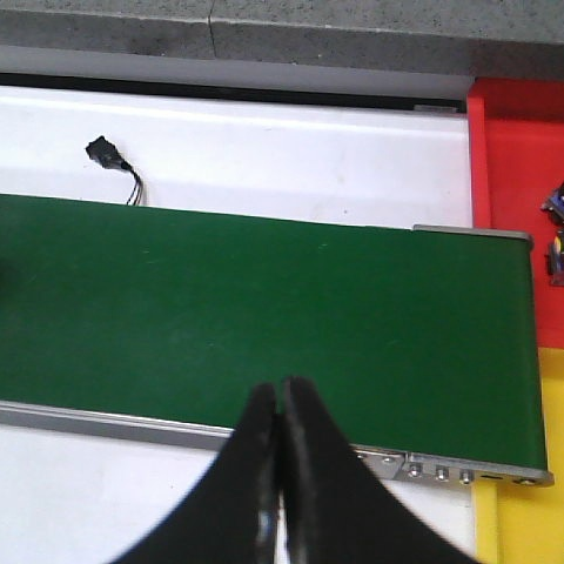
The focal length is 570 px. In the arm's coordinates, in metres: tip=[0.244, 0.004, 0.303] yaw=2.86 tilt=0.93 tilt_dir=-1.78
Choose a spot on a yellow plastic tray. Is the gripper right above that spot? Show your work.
Yellow plastic tray: pixel (528, 525)
Going straight down, the gripper lands at: (330, 556)
Offset right in the picture ≈ 0.120 m
Offset up in the picture ≈ 0.019 m
Picture right, in the arm's axes = (cos(yaw), sin(yaw)) = (cos(2.86), sin(2.86)) = (-0.961, 0.278)
Picture up, in the arm's axes = (-sin(yaw), cos(yaw)) = (-0.278, -0.961)
Move = offset right · picture right + offset up · picture up = 0.120 · (-0.961, 0.278) + 0.019 · (-0.278, -0.961) = (-0.121, 0.015) m
New position = tip + move = (0.244, 0.004) + (-0.121, 0.015) = (0.123, 0.019) m
Length of the move = √((-0.121)² + 0.015²) = 0.122 m
Lined up (within 0.02 m)? 0.122 ≥ 0.02, so no
